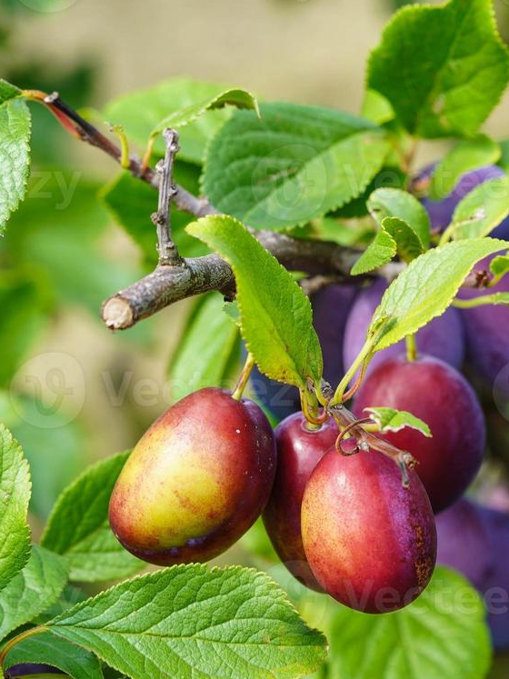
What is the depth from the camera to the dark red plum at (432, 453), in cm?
87.2
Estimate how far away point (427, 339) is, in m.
0.905
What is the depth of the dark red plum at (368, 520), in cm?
81.3
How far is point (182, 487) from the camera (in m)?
0.822
